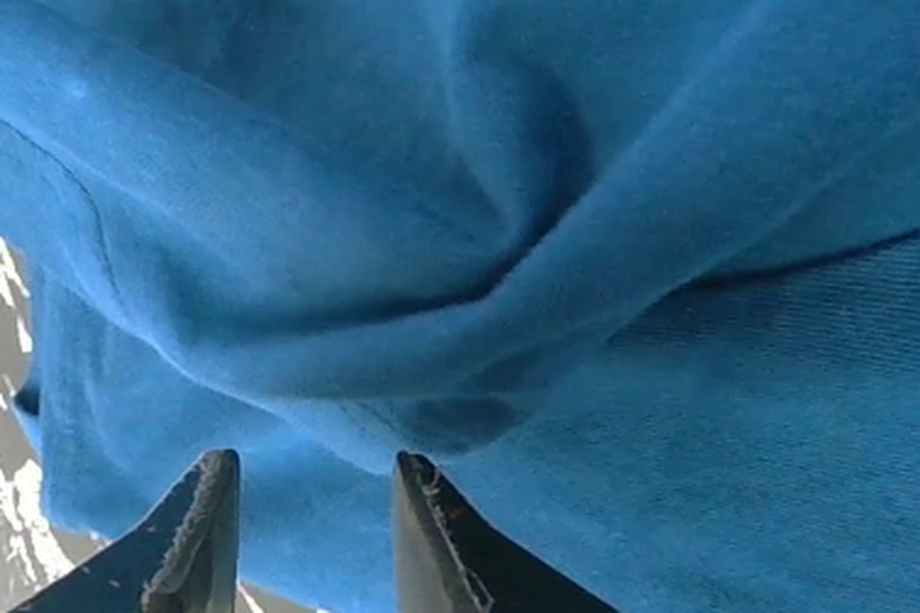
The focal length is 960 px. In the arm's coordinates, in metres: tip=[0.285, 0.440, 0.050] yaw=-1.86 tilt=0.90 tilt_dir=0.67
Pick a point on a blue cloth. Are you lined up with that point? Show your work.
Blue cloth: pixel (599, 135)
Spot straight below the gripper: (370, 451)
Error right in the picture ≈ 0.034 m
Error up in the picture ≈ 0.055 m
Picture right, in the arm's axes = (cos(yaw), sin(yaw)) = (cos(-1.86), sin(-1.86)) = (-0.285, -0.958)
Picture up, in the arm's axes = (-sin(yaw), cos(yaw)) = (0.958, -0.285)
Move = error right · picture right + error up · picture up = 0.034 · (-0.285, -0.958) + 0.055 · (0.958, -0.285) = (0.043, -0.048) m
Target = tip + move = (0.285, 0.440) + (0.043, -0.048) = (0.328, 0.392) m
Distance to move = √(0.043² + (-0.048)²) = 0.064 m
Lined up (within 0.02 m)? 0.064 ≥ 0.02, so no
